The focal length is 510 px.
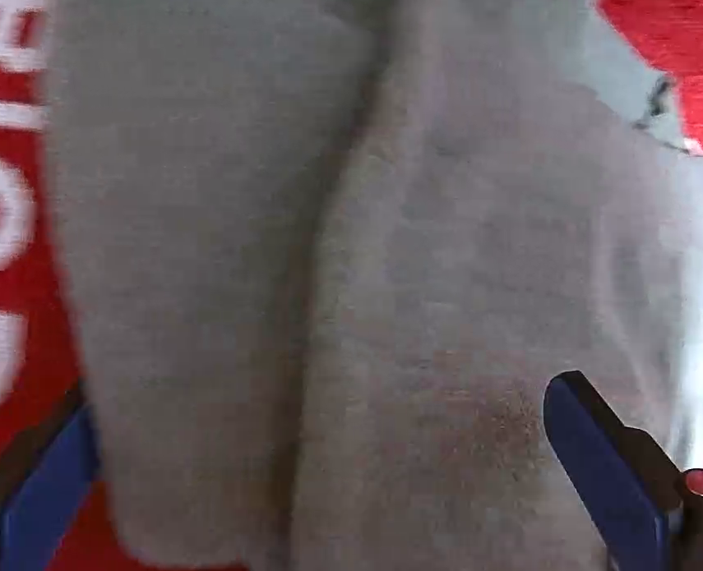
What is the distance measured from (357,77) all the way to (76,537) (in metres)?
0.147

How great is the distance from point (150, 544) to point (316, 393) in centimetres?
5.6

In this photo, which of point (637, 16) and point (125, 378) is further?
point (637, 16)

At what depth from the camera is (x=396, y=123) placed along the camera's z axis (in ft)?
0.431

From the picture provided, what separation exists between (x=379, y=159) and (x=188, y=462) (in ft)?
0.291

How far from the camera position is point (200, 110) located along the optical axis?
4.36 inches

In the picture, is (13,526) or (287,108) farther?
(287,108)

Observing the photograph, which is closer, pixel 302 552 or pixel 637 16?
pixel 302 552

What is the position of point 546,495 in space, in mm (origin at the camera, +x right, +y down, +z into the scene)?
(59, 66, 138)

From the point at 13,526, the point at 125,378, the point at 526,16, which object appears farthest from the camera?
the point at 526,16

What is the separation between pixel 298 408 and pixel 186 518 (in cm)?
3.9

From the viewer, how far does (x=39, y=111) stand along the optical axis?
99 mm

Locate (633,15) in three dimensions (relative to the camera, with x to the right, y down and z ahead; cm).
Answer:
(15.1, -13.6, 20.7)

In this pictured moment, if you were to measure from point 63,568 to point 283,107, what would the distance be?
0.138m

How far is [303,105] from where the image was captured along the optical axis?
0.125 metres

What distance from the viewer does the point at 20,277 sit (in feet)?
0.327

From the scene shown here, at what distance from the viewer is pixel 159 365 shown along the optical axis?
10.6cm

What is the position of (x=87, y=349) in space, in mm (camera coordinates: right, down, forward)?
(-56, 15, 98)

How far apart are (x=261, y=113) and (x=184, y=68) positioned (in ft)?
0.074

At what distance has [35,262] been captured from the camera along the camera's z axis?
102mm

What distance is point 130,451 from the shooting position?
3.98 inches

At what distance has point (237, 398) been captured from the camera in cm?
11.4

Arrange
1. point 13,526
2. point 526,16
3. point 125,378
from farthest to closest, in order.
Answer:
point 526,16 → point 125,378 → point 13,526
